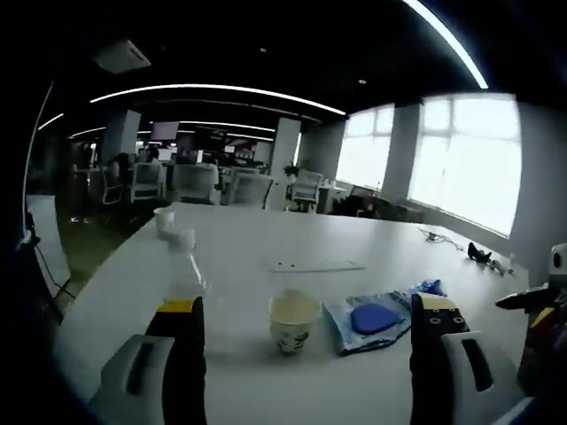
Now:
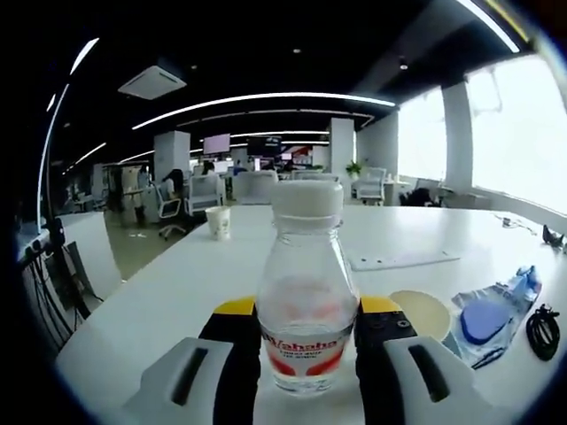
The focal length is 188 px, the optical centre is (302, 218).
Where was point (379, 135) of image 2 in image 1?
[323, 140]
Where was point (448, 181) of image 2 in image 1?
[384, 191]
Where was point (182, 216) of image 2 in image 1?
[124, 203]
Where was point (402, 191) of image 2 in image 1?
[336, 197]
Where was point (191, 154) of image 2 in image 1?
[138, 135]
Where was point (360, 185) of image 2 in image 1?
[296, 187]
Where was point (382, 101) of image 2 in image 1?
[333, 108]
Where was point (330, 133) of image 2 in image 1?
[275, 131]
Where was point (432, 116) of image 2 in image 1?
[380, 130]
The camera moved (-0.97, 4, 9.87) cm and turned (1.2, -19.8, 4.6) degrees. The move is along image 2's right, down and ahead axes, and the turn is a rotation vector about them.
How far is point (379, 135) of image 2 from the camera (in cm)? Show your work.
In image 1: (323, 140)
Lens distortion: too large to triangulate
Depth by eye ≈ 475.6 cm
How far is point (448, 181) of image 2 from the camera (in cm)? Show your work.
In image 1: (384, 191)
Lens distortion: too large to triangulate
Depth by eye ≈ 234.4 cm
